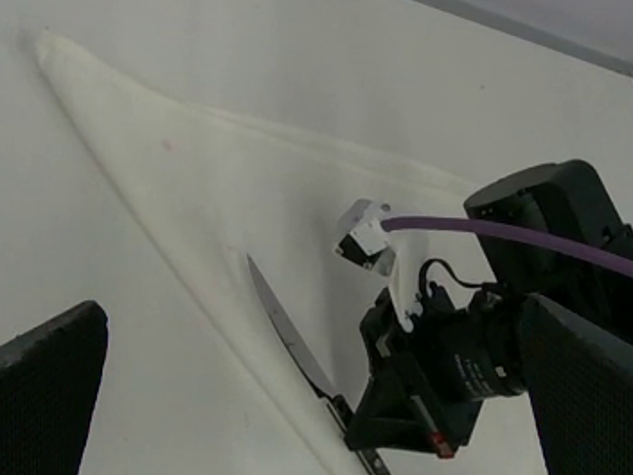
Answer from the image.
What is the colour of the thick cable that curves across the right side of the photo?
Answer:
Purple
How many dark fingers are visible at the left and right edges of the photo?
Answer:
Two
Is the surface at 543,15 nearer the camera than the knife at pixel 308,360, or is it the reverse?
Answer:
The knife at pixel 308,360.
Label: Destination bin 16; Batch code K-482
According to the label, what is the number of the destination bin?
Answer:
Bin 16
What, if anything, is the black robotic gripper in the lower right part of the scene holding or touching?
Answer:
The handle of a knife
